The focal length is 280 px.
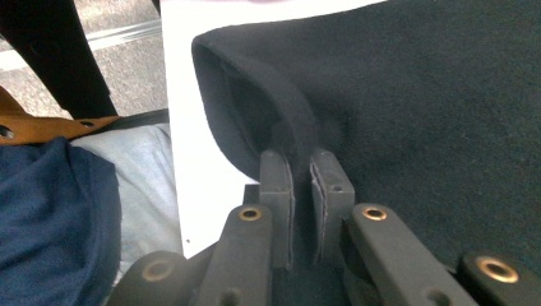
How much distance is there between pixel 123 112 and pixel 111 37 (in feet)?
1.366

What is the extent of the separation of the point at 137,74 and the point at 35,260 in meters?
1.062

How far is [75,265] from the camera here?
166mm

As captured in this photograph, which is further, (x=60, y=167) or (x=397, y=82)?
(x=60, y=167)

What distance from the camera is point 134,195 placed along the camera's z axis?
0.234 meters

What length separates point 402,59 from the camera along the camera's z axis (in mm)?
152

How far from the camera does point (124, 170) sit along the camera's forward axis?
24.5 cm

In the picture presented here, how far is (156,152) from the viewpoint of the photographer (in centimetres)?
26.1

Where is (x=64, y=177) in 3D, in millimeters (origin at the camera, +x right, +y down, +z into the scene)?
(-155, 19, 208)

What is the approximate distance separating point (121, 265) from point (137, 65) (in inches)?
42.77

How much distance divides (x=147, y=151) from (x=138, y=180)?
32 mm

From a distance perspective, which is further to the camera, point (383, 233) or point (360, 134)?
point (360, 134)

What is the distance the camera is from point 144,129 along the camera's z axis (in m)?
0.280

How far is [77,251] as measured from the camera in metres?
0.172

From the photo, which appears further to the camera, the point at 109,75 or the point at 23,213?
the point at 109,75

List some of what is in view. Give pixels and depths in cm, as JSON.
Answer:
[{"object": "trouser leg", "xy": [137, 172], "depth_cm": 24.6}]

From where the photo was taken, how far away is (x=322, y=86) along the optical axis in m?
0.141

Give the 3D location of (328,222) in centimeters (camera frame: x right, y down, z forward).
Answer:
(1.7, 2.0, 7.9)
